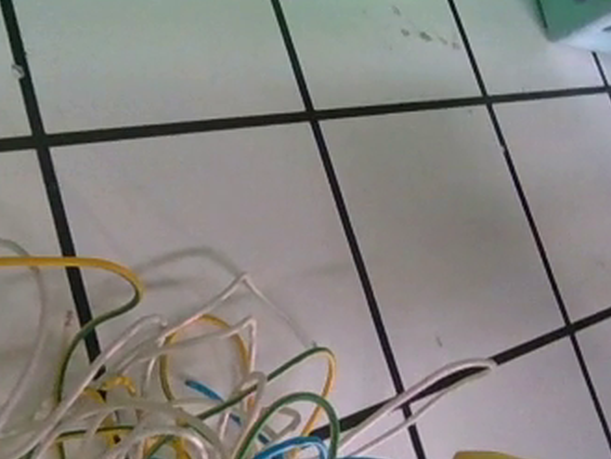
### Depth of pixel (x=307, y=114) from the viewer?
It's roughly 257 mm from the lens.

### Depth-wise, pixel (x=234, y=380) or pixel (x=364, y=205): which comes first?
It looks like pixel (x=234, y=380) is nearer.

### Let me know the depth of pixel (x=394, y=368).
Close to 249 mm.

